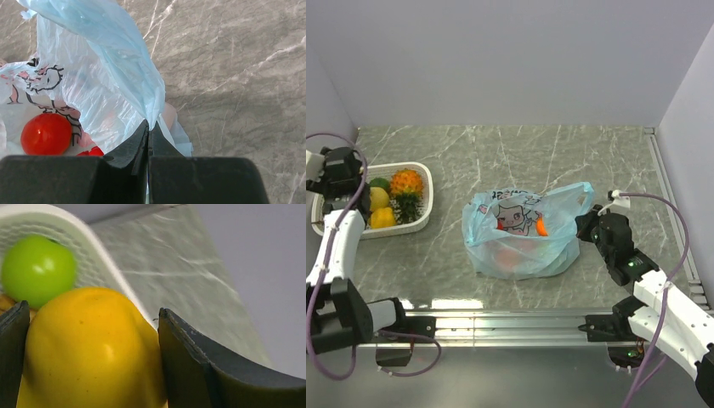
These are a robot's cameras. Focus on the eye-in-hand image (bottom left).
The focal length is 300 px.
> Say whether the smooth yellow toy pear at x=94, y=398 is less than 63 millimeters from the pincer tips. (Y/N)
Y
